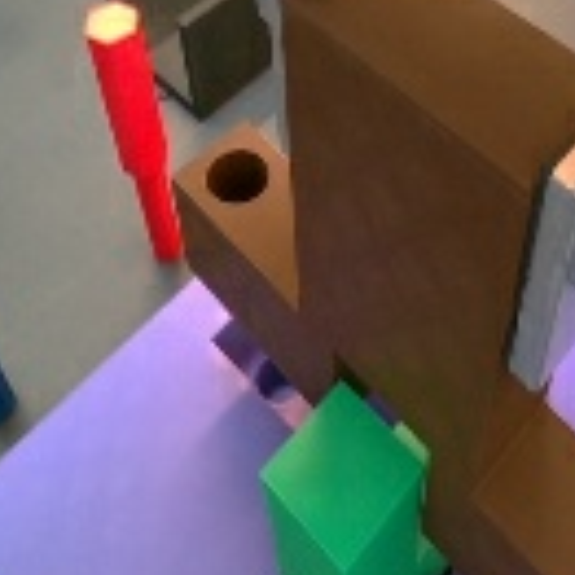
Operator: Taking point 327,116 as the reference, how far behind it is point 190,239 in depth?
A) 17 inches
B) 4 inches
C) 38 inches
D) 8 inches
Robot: B) 4 inches
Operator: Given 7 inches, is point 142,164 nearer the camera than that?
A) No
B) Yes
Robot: A) No
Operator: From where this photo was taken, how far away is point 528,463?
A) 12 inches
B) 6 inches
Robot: B) 6 inches
